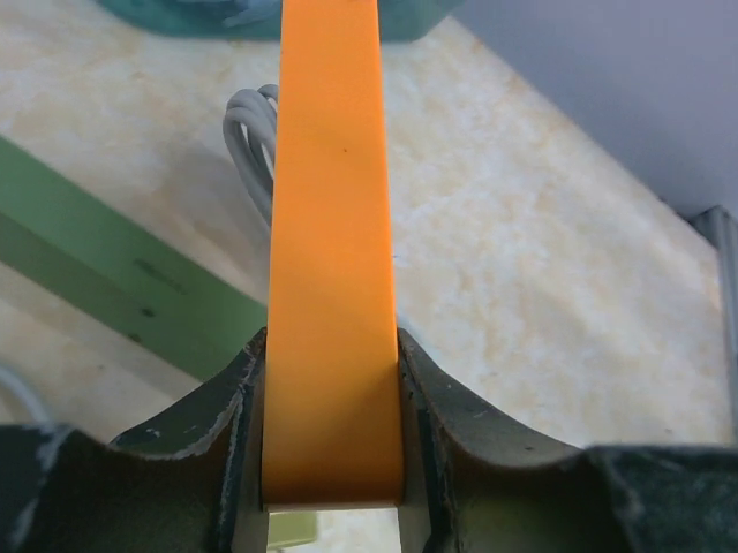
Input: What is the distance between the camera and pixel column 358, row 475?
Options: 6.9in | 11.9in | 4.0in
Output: 4.0in
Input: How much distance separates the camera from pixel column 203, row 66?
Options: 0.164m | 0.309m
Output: 0.309m
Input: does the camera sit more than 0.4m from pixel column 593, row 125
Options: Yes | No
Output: Yes
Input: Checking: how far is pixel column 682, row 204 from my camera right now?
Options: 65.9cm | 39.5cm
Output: 65.9cm
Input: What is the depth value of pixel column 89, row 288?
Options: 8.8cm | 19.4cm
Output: 19.4cm
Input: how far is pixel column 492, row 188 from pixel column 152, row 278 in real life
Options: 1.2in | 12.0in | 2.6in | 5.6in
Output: 12.0in
